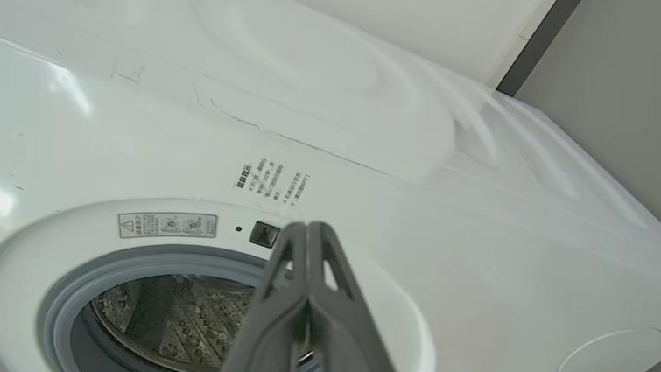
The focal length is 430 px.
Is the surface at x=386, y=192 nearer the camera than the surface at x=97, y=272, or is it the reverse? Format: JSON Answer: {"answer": "surface at x=386, y=192"}
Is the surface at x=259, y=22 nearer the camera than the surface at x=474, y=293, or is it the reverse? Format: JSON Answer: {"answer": "surface at x=474, y=293"}
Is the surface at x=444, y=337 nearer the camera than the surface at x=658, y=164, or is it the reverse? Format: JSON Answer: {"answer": "surface at x=444, y=337"}
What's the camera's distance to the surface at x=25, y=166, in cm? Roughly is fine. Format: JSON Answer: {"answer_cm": 29}
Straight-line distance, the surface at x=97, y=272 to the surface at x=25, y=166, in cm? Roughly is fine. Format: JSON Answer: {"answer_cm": 12}
